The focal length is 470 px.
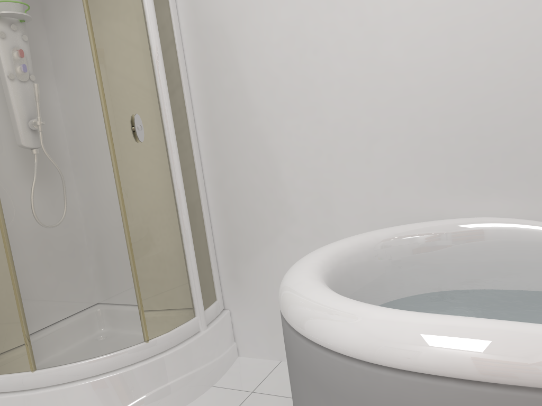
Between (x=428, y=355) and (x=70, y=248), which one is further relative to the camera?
(x=70, y=248)

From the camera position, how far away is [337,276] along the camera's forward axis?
53.2 inches

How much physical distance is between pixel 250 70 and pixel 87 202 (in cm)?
122

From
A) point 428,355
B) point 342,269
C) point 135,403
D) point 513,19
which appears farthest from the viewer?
point 135,403

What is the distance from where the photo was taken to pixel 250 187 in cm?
207

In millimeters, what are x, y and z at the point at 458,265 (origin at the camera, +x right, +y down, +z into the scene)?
(622, 208, 1555)

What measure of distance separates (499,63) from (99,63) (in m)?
1.38

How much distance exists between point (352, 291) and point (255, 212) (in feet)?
2.55

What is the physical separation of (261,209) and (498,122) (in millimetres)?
991

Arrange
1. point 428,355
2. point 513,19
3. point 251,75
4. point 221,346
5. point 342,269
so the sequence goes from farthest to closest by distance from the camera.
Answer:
point 221,346 > point 251,75 > point 513,19 > point 342,269 > point 428,355

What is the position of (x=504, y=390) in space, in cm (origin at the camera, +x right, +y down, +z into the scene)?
(36, 29, 73)

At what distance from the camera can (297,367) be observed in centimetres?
105

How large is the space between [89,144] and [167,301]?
1062 mm

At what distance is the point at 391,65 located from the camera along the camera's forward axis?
1.71 meters

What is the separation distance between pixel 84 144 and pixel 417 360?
218 cm

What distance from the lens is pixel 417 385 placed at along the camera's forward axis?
2.58 feet

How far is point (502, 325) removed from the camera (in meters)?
0.77

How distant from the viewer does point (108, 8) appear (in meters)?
1.72

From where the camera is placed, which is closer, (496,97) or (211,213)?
(496,97)

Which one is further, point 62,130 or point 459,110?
point 62,130

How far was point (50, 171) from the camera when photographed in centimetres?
244

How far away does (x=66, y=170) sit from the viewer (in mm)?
2528

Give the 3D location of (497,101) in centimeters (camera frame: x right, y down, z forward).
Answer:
(76, -34, 158)
